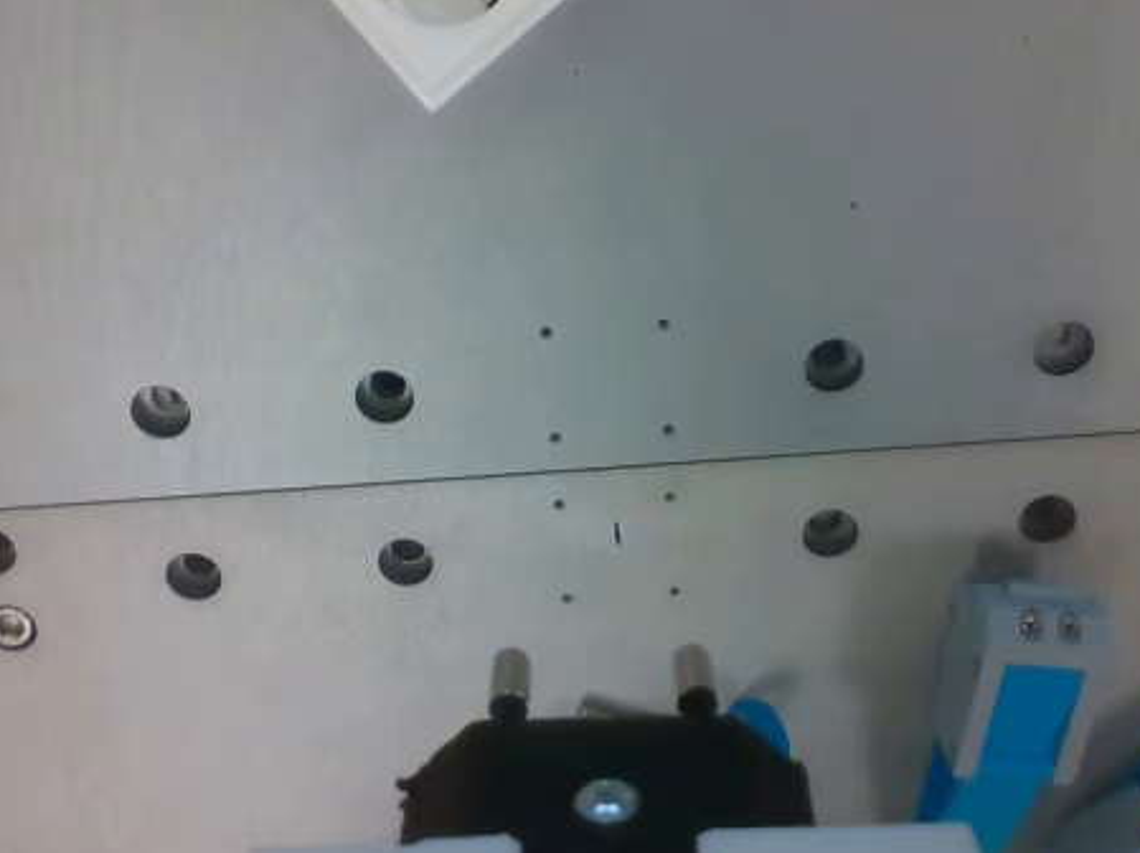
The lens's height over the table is 433 millimeters.
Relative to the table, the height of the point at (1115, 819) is 18 millimeters.
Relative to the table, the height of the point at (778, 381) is 0 millimeters.
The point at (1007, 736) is 42 millimeters above the table.
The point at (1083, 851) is 18 millimeters above the table.
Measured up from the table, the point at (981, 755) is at 42 millimeters.
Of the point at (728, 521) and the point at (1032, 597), the point at (728, 521) is lower.
